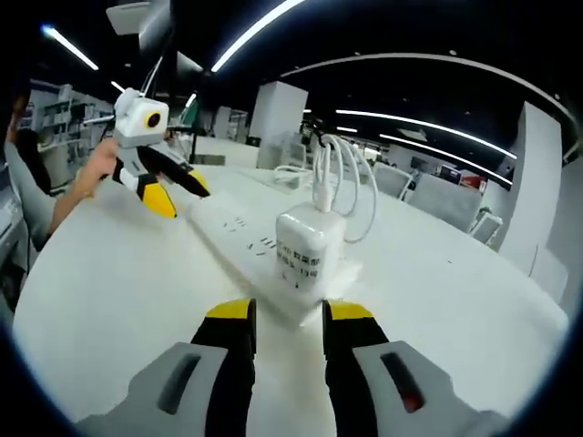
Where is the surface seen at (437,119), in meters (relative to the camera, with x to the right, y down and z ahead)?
(3.249, -2.158, 2.899)

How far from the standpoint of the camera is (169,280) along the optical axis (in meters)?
0.135

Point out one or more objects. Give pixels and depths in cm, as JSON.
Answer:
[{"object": "white charger", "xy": [310, 248], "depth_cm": 10.8}]

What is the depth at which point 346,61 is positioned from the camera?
244.4 centimetres

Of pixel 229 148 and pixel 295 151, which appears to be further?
pixel 295 151

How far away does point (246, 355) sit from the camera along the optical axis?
6.5 cm

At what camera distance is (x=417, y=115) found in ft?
10.542

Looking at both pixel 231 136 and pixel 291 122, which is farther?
pixel 231 136

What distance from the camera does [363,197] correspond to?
0.692 meters

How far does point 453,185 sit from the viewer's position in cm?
78.6

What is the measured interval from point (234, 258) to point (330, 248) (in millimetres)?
96

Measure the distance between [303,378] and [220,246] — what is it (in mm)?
141

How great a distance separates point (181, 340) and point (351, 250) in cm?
23.4

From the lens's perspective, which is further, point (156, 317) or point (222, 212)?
point (222, 212)

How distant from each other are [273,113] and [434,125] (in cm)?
378.7

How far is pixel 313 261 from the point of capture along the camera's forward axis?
11.2 cm

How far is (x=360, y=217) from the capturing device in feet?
1.418

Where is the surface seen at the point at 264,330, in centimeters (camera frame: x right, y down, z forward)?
(-1.8, 8.0, 12.0)
